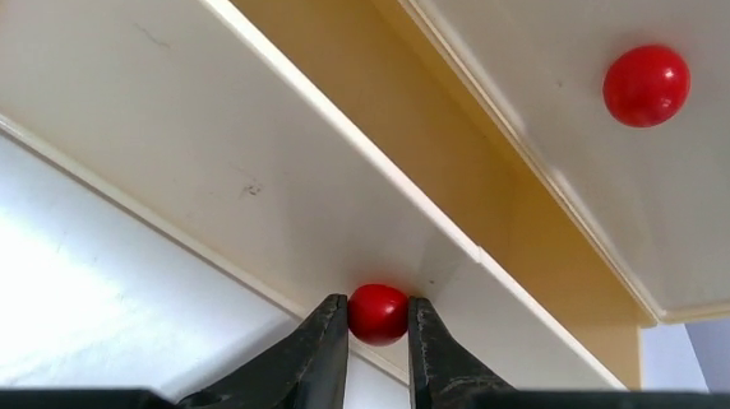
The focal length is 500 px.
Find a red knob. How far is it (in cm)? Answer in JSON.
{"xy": [645, 91], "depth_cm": 10.8}
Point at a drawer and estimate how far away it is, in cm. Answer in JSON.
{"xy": [138, 82], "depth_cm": 10.0}
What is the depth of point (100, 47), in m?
0.10
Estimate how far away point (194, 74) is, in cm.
9.7
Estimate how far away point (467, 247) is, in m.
0.12
